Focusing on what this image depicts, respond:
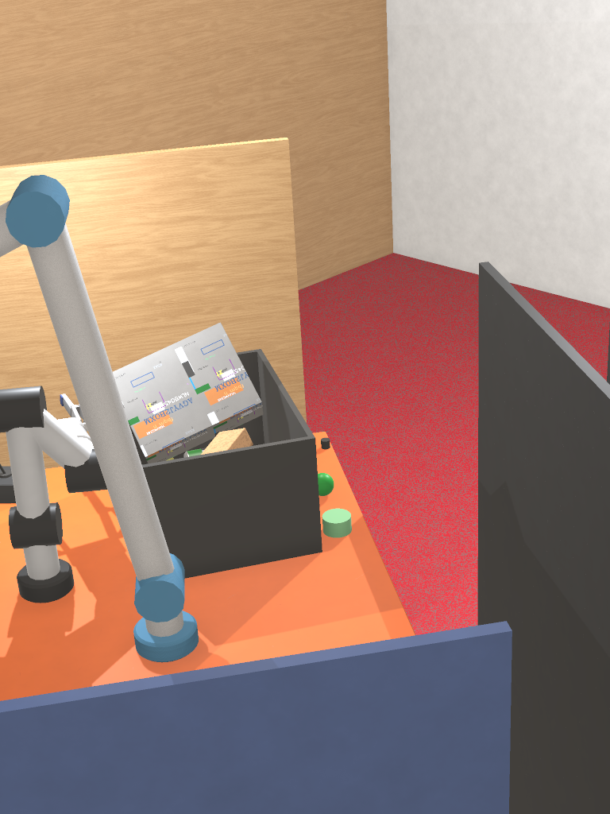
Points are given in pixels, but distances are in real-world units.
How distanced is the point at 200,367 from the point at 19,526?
43.3 cm

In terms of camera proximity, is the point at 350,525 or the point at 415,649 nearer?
the point at 415,649

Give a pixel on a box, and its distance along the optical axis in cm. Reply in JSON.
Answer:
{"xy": [187, 394], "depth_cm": 219.6}

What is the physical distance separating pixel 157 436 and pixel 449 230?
4107 millimetres

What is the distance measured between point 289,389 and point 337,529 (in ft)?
2.39

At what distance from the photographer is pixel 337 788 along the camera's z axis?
4.852 feet

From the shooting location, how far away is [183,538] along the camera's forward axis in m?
2.06

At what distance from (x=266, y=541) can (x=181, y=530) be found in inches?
5.87

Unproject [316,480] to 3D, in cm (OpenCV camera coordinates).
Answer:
(1.9, 12.2, 208.1)

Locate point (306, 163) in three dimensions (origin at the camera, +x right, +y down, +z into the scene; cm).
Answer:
(0.6, -112.6, 577.9)

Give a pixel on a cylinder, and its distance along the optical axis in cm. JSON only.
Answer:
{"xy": [337, 523], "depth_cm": 216.9}

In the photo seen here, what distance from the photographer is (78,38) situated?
4.75m

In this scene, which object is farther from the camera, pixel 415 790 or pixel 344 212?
pixel 344 212

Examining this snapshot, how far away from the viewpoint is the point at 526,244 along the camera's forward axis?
5750 millimetres

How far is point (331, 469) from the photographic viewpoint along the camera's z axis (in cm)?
240.7

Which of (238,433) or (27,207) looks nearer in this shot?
(27,207)

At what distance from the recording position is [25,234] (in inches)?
62.74

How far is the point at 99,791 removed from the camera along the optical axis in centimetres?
141.7

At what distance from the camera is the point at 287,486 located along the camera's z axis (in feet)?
6.79
